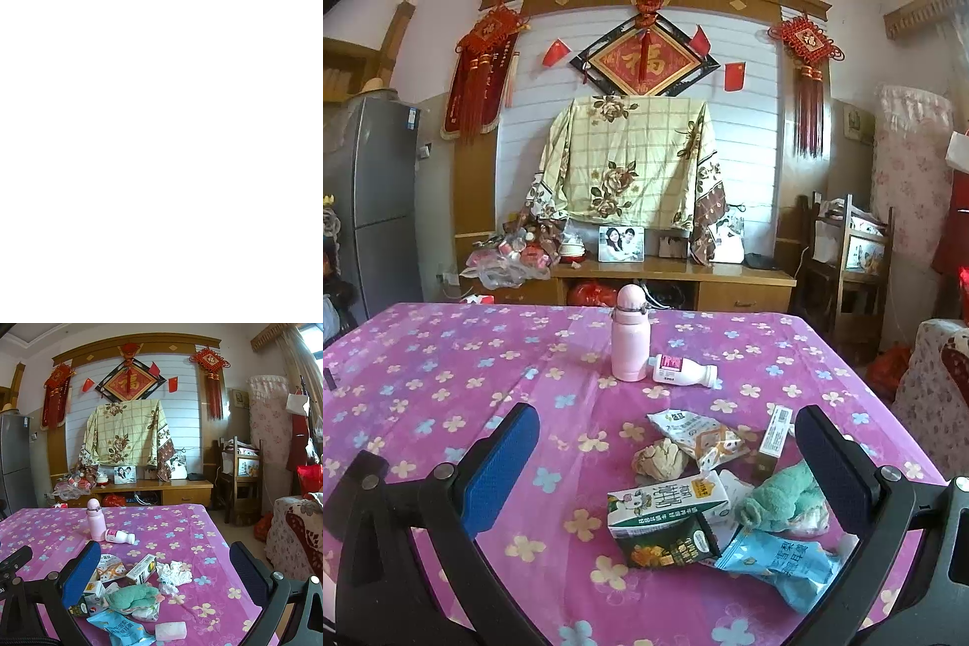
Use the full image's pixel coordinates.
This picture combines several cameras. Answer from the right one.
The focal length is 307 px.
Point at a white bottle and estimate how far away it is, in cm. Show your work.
Location: (684, 370)
Edges: (652, 367), (717, 377)
Size in the image = √((717 - 652)² + (377 - 367)²) = 66 px
Actual size ≈ 11.3 cm
Depth = focal length × actual size / size in the image = 307 × 11.3 / 66 = 52.6 cm
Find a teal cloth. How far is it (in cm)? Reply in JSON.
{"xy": [781, 496], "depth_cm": 25.0}
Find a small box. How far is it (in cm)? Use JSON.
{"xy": [776, 432], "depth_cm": 35.6}
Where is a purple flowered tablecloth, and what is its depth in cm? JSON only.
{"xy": [422, 378], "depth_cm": 46.5}
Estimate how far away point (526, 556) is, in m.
0.22
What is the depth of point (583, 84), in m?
1.34
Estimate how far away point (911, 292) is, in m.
1.37
